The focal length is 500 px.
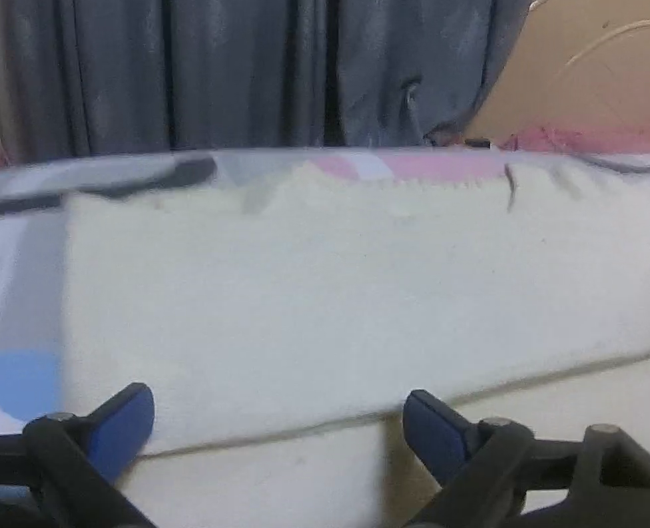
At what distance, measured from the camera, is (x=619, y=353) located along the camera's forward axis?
0.622 ft

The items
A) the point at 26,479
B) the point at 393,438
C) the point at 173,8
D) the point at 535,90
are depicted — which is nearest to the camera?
the point at 26,479

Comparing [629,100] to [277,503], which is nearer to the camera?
[277,503]

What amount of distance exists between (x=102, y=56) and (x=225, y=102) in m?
0.305

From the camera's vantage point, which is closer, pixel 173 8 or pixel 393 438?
pixel 393 438

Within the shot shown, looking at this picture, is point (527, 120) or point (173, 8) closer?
point (173, 8)

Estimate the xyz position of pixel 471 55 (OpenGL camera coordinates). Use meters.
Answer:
(0.364, 0.505, -1.098)

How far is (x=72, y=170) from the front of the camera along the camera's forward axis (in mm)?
297

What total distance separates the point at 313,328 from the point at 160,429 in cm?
7.2

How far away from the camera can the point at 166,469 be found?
13.4 cm

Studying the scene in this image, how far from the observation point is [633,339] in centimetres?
19.8

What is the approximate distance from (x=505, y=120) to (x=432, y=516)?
1.419m

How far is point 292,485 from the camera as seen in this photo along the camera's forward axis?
0.444 ft

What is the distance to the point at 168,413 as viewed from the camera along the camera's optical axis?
15.1 cm

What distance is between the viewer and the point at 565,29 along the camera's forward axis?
3.942ft

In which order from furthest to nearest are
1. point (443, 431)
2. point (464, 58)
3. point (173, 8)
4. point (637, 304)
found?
1. point (464, 58)
2. point (173, 8)
3. point (637, 304)
4. point (443, 431)

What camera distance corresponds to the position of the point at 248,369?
0.171 metres

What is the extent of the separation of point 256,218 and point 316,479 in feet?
0.497

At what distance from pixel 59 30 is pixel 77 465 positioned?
110.3cm

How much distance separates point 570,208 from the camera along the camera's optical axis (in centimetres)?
30.0

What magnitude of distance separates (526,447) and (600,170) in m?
0.359

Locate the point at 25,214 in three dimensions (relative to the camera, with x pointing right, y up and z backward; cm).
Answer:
(-17.0, 2.9, -24.6)

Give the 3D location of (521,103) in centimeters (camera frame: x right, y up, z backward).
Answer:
(57.3, 46.0, -129.9)
